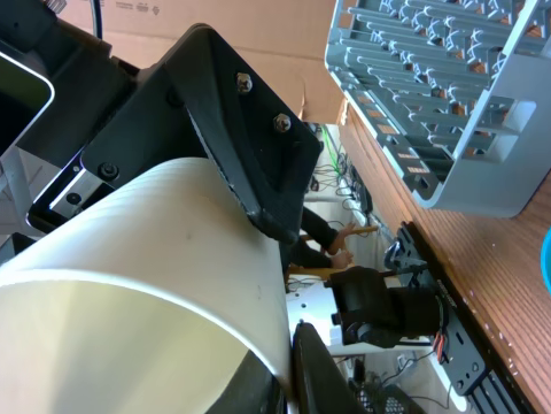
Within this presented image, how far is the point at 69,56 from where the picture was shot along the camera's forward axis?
13.1cm

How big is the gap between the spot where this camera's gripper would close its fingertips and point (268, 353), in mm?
25

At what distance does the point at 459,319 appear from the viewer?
437mm

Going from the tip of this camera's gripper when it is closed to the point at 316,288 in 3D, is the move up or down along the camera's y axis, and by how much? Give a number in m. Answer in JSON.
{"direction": "down", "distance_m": 0.061}

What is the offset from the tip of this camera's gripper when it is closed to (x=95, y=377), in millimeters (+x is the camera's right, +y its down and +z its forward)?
(-55, 15, 15)

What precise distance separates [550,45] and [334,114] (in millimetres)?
618

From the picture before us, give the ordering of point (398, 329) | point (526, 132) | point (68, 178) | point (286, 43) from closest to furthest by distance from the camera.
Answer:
point (68, 178) → point (526, 132) → point (398, 329) → point (286, 43)

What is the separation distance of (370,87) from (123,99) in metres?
0.55

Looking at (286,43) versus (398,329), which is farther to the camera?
(286,43)

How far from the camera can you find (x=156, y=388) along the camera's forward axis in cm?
11.3

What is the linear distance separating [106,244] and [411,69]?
594mm

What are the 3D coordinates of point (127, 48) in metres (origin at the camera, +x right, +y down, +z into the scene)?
(-0.298, -0.319, 0.758)

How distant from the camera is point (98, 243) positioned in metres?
0.07

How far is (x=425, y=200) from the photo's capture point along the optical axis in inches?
15.00

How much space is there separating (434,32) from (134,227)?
0.54m

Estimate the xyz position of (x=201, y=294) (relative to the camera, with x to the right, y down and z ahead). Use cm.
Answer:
(-1.3, 1.5, 6.6)

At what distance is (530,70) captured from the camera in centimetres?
29.1

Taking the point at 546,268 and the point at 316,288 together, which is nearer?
the point at 546,268

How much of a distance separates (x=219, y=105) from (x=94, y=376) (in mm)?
87

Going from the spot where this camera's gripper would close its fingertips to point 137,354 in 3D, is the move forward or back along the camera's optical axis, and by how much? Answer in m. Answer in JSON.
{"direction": "forward", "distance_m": 0.022}

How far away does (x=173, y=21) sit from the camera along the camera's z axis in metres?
0.74

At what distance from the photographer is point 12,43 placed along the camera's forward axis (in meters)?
0.12

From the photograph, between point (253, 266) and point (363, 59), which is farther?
point (363, 59)

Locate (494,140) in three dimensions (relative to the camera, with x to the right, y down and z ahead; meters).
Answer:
(0.203, -0.061, 0.337)

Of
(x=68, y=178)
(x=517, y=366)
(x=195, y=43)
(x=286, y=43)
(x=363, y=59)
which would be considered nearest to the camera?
(x=195, y=43)

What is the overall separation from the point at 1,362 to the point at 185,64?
0.09m

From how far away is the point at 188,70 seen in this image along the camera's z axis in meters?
0.12
